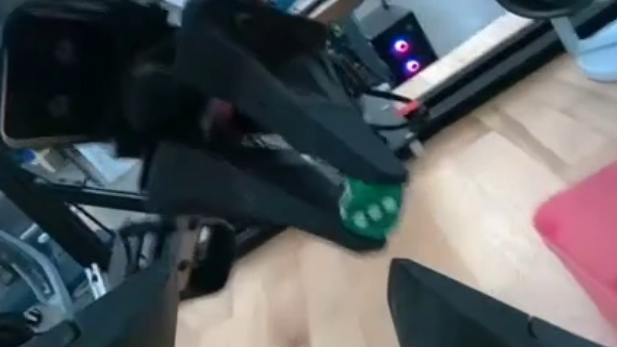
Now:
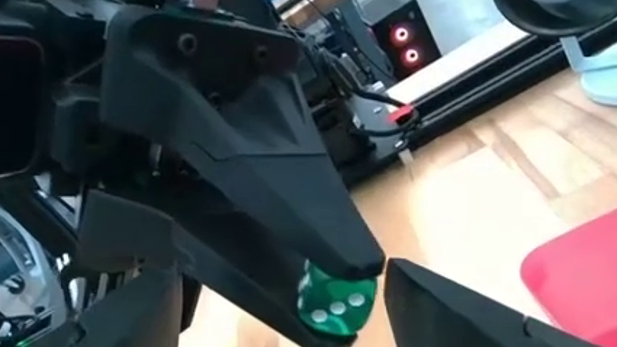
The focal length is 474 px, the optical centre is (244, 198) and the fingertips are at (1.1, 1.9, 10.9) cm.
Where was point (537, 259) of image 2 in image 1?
[549, 210]
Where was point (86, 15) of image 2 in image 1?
[153, 4]
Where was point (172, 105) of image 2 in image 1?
[233, 68]
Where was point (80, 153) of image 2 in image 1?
[150, 113]
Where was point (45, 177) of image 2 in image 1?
[111, 143]
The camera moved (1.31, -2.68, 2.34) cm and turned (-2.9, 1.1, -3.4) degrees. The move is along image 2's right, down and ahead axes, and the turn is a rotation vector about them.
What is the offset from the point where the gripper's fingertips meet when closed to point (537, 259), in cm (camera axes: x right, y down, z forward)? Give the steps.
Match in image 1: (549, 210)
Lens distortion: small
With the camera's turn undone = (549, 210) rotated by (2.9, -1.1, 3.4) degrees = (535, 204)
Parallax in y = 204 - 259 = -55 px
Pixels from centre = 204 - 198 = 6 px
Depth = (focal length · move down - pixels from centre · move ahead) / parallax = (474 · (-2.68) - 6 · 2.34) / (-55) = (-1270.32 - 14.04) / (-55) = -1284.36 / (-55) = 23.4 cm
Right of the camera ≈ 14.7 cm
Down from the camera ≈ 3.0 cm
From the fingertips = (right, down, depth) - fingertips = (14.7, 3.0, 23.4) - (1.1, 1.9, 10.9) = (13.6, 1.1, 12.5) cm
Would the fingertips close on that exact spot? no
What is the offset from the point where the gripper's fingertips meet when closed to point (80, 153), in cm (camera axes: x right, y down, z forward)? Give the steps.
Match in image 1: (150, 113)
Lens distortion: small
With the camera's turn undone = (150, 113) rotated by (2.9, -1.1, 3.4) degrees = (145, 82)
Parallax in y = 82 - 153 = -71 px
Pixels from centre = 82 - 198 = -116 px
Depth = (focal length · move down - pixels from centre · move ahead) / parallax = (474 · (-2.68) - (-116) · 2.34) / (-71) = (-1270.32 - (-271.44)) / (-71) = -998.88 / (-71) = 14.1 cm
Right of the camera = (x - centre x) · depth / focal length = (80 - 244) · 14.1 / 474 = -4.9 cm
Down from the camera = (y - centre y) · depth / focal length = (153 - 198) · 14.1 / 474 = -1.3 cm
From the fingertips = (right, down, depth) - fingertips = (-4.9, -1.3, 14.1) - (1.1, 1.9, 10.9) = (-6.0, -3.2, 3.2) cm
Would the fingertips close on that exact spot? no
